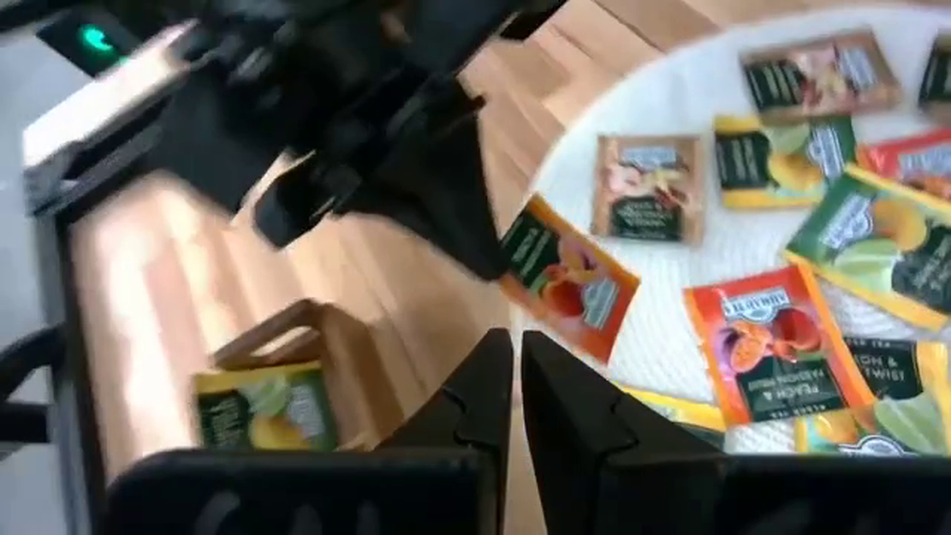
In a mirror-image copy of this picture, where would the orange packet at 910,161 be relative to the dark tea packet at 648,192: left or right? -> left
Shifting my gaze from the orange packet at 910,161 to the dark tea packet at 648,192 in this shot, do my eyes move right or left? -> left
